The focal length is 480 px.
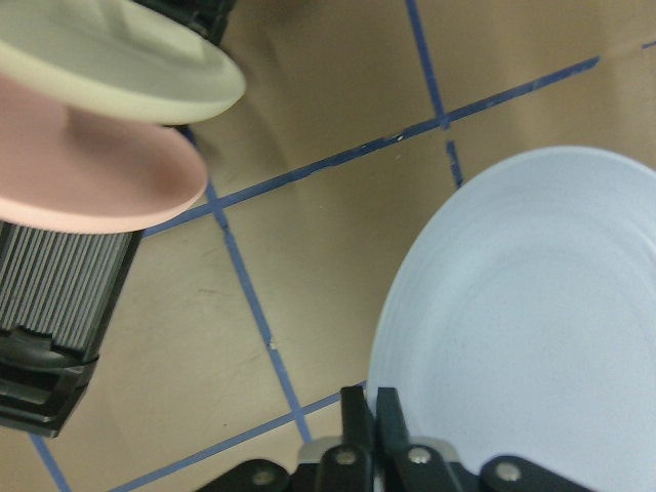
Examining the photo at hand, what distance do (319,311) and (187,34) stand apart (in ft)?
0.96

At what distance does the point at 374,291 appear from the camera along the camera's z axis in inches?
19.64

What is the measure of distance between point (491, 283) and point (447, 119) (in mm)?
324

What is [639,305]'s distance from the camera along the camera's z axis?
0.20 metres

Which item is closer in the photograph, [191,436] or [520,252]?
[520,252]

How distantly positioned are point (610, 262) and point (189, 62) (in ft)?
0.80

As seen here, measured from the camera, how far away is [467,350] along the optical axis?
0.19 m

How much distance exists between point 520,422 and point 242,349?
338 mm

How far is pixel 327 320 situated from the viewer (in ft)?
1.62

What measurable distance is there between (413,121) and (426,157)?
3.8 cm

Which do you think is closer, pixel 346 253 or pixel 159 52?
pixel 159 52

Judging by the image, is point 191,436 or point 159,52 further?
point 191,436

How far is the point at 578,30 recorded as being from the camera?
1.594 ft

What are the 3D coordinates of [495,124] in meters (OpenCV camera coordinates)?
(0.169, -0.127, 0.489)

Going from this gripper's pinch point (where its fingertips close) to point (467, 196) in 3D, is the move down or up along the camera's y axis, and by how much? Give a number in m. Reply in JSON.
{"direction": "up", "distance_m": 0.077}

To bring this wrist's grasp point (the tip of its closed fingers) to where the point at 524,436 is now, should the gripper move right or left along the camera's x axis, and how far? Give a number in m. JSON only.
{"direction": "right", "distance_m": 0.066}

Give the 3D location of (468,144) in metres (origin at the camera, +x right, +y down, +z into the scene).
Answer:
(0.142, -0.107, 0.487)

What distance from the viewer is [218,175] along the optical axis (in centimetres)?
44.6

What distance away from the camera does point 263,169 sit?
0.45 metres

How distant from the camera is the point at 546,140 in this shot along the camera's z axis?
1.650 ft

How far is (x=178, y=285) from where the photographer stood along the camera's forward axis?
0.46m

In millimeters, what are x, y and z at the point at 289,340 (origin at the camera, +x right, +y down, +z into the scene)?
(-43, 96, 491)

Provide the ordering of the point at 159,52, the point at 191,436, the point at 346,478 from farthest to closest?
1. the point at 191,436
2. the point at 159,52
3. the point at 346,478

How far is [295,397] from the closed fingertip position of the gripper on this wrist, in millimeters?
363

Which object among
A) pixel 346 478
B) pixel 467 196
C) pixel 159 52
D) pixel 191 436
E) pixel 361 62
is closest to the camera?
pixel 346 478

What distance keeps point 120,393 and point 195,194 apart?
281 mm

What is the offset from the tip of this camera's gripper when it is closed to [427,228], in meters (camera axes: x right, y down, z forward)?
(0.023, -0.065, 0.013)
